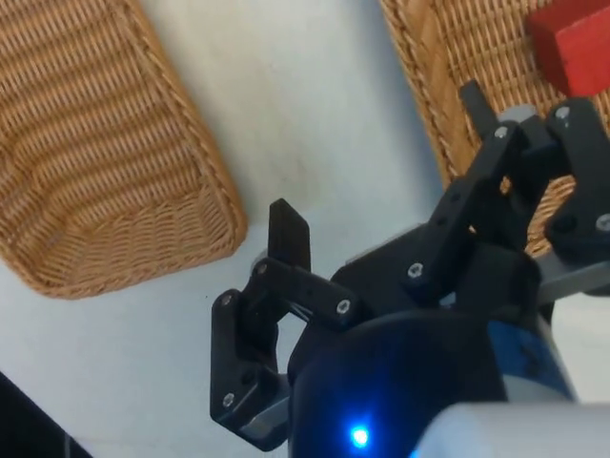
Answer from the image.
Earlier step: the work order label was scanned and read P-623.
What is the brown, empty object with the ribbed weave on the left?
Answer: a wicker basket
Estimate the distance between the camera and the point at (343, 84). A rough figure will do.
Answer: 17 inches.
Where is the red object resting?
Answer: in the right-hand basket
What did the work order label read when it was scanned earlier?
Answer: P-623
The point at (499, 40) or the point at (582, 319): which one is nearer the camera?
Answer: The point at (499, 40).
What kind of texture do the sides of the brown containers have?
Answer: woven
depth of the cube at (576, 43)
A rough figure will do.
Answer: 14 inches.
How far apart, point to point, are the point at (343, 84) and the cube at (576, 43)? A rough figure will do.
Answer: 6 inches.
